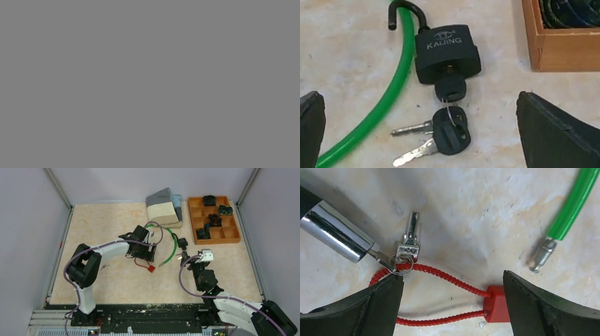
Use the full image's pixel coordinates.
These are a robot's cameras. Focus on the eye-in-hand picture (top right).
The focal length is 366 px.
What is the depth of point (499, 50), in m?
0.349
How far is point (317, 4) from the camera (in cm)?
43.0
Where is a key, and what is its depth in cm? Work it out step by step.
Pixel: (451, 87)
Edges: (434, 87), (465, 87)
Size in the image = 465 − 434 = 31 px
Actual size ≈ 2.6 cm
Distance = focal length × actual size / size in the image = 366 × 2.6 / 31 = 30.7 cm
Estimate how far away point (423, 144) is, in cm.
29.2
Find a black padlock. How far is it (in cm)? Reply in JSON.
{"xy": [447, 53], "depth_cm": 31.7}
